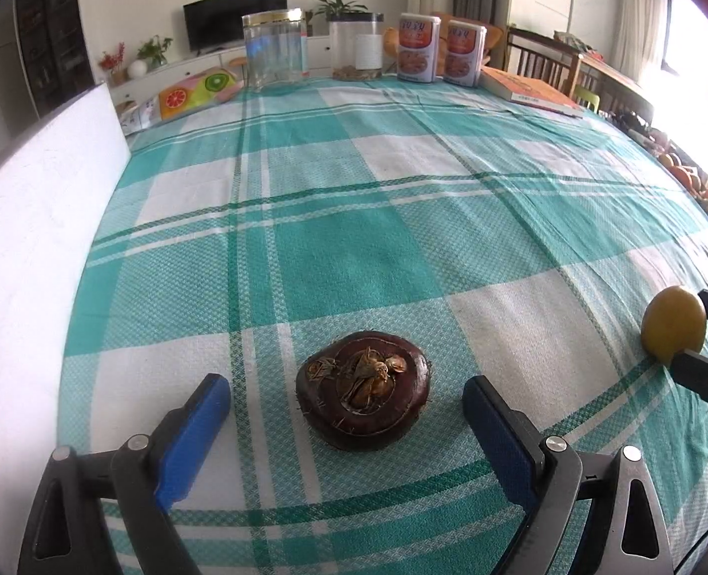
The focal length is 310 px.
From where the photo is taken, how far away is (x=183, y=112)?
1.034 feet

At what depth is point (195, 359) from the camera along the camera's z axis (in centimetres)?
11.8

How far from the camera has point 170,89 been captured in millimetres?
307

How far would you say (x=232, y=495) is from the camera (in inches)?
3.36

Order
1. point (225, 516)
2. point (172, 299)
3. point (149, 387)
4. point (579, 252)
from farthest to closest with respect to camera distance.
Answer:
point (579, 252) → point (172, 299) → point (149, 387) → point (225, 516)

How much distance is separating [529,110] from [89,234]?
1.896 ft

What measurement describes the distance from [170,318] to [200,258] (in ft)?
0.131

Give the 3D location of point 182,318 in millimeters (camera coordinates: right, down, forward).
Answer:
(-83, 14, 131)

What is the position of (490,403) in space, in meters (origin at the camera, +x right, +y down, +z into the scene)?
(0.045, 0.038, 0.089)

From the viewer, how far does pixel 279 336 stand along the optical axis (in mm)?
127

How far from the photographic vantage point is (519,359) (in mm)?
121

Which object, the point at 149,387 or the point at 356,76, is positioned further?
the point at 356,76

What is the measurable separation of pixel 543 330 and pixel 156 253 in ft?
0.719

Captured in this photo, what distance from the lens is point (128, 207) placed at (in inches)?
7.54

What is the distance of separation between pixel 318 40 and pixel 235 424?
2777 millimetres

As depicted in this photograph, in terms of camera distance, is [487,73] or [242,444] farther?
[487,73]

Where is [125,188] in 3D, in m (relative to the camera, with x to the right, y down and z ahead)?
(-0.208, -0.093, 0.213)

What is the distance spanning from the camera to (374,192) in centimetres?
19.3

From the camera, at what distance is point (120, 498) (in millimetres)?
41

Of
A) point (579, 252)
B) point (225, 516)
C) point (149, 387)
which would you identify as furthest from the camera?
point (579, 252)

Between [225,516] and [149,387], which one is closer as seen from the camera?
[225,516]

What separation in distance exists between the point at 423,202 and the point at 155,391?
182mm

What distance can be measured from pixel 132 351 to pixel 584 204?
1.114 feet
